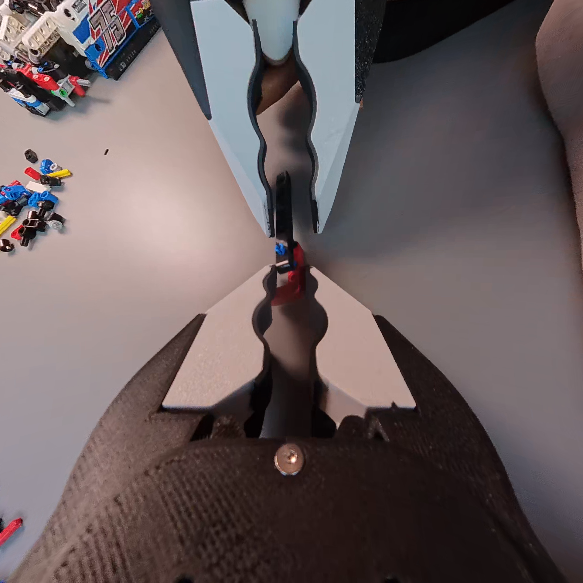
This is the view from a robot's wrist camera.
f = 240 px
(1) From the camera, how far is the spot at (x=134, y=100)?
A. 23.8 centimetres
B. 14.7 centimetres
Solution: A. 23.8 centimetres
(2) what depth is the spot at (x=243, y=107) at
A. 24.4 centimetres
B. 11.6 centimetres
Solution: B. 11.6 centimetres
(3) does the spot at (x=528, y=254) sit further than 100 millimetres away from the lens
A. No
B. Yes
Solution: B. Yes
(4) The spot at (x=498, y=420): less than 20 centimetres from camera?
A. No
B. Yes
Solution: B. Yes
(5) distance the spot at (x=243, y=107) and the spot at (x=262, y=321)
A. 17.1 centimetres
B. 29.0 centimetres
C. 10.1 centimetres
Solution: C. 10.1 centimetres
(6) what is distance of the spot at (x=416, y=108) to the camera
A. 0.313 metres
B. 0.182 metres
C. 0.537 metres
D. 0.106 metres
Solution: B. 0.182 metres
